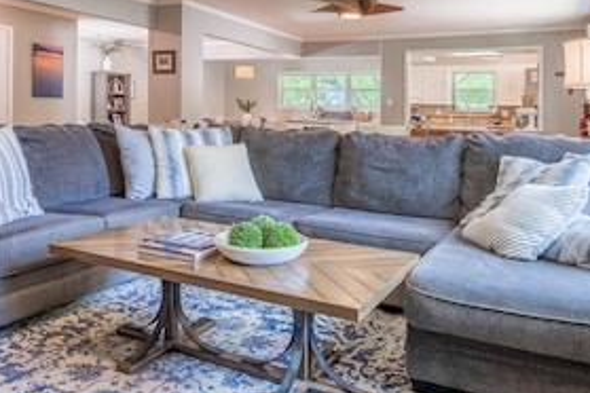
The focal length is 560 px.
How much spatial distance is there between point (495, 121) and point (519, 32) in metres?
2.15

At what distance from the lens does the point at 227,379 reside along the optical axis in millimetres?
2261

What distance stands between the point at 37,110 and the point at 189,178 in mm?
3813

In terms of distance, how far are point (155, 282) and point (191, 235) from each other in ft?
3.77

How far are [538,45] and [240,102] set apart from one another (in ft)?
16.9

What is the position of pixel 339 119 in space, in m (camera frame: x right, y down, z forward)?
(0.80, -1.55, 11.03)

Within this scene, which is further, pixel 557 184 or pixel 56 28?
pixel 56 28

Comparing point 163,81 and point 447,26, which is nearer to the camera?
point 163,81

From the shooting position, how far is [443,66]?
11561 millimetres

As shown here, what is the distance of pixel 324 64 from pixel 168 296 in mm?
9253

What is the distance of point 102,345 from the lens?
2478 millimetres

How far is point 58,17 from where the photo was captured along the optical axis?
6.54 metres

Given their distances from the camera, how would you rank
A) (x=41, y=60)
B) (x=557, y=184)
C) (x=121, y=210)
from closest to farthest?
(x=557, y=184) < (x=121, y=210) < (x=41, y=60)

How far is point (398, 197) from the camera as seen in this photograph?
3.50 m

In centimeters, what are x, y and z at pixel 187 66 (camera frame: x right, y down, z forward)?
(-131, -157, 652)

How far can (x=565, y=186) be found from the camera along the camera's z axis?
2.59 meters

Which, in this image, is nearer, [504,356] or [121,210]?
[504,356]

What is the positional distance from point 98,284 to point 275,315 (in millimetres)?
973

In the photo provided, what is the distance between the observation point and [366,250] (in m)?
2.37

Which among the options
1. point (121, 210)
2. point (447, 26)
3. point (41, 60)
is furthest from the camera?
point (447, 26)

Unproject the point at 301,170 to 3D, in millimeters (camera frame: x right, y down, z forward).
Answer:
(21, -193, 3768)

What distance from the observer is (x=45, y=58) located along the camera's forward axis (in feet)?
21.2

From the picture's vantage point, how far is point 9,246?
2459 millimetres
